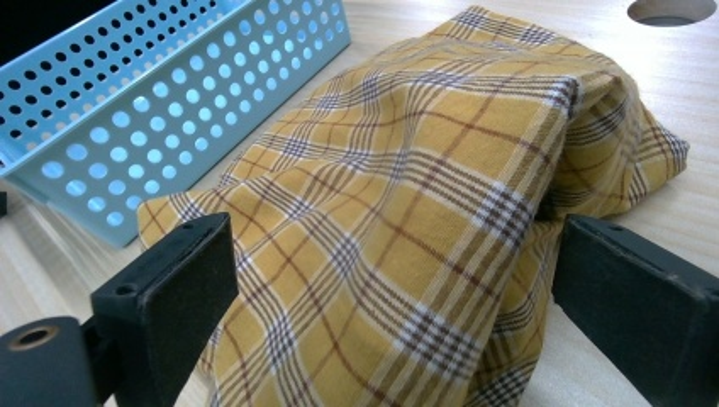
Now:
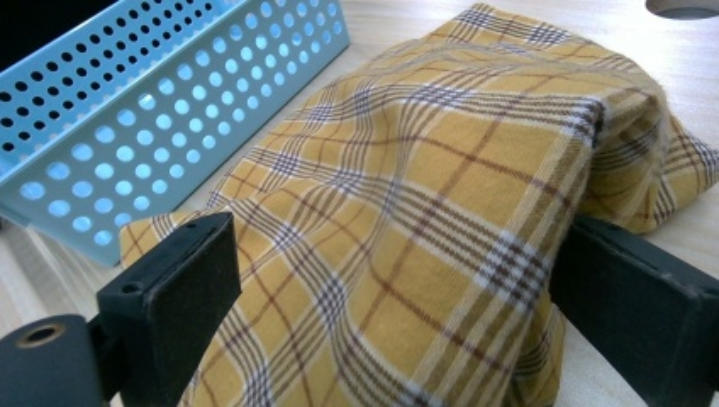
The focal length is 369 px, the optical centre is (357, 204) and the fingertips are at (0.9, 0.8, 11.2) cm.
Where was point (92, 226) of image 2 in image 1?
[105, 207]
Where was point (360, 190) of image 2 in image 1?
[368, 167]
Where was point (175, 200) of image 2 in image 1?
[187, 183]
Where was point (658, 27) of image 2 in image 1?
[638, 33]
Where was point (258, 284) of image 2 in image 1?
[275, 248]
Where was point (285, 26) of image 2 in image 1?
[291, 23]
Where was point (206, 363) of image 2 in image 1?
[228, 316]
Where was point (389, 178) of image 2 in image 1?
[397, 151]
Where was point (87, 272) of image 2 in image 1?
[98, 252]
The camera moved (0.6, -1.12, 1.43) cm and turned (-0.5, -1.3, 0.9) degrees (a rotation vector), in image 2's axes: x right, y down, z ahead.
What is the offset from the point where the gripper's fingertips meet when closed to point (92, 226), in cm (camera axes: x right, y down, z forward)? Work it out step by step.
Match in image 1: (105, 207)
Lens distortion: small
Corrected for the turn = (105, 207) rotated by (0.5, 1.3, -0.9) degrees = (117, 208)
Disparity in x = 117 − 92 = 25 px
Pixels from centre = 117 − 357 = -240 px
Depth = (focal length × move right − pixels from centre × move ahead) ÷ disparity = (369 × 0.6 − (-240) × 1.43) ÷ 25 = (221.4 − (-343.2)) ÷ 25 = 564.6 ÷ 25 = 22.6 cm
Right of the camera ≈ -16.4 cm
Down from the camera ≈ 1.3 cm
Offset = (right, down, depth) − fingertips = (-16.4, 1.3, 22.6) − (0.9, 0.8, 11.2) = (-17.3, 0.5, 11.4) cm
Would closing now pinch that exact spot? no
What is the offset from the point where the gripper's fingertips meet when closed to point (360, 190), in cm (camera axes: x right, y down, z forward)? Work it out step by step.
Match in image 1: (368, 167)
Lens distortion: small
Corrected for the turn = (368, 167) rotated by (0.5, 1.3, -0.9) degrees = (376, 163)
Disparity in y = 163 − 190 = -27 px
Pixels from centre = 163 − 204 = -41 px
Depth = (focal length × move down − pixels from centre × move ahead) ÷ disparity = (369 × (-1.12) − (-41) × 1.43) ÷ (-27) = (-413.28 − (-58.63)) ÷ (-27) = -354.65 ÷ (-27) = 13.1 cm
Right of the camera = (x − centre x) × depth ÷ focal length = (360 − 357) × 13.1 ÷ 369 = 0.1 cm
Down from the camera = (y − centre y) × depth ÷ focal length = (190 − 204) × 13.1 ÷ 369 = -0.5 cm
Offset = (right, down, depth) − fingertips = (0.1, -0.5, 13.1) − (0.9, 0.8, 11.2) = (-0.8, -1.3, 1.9) cm
Would closing now pinch that exact spot? no
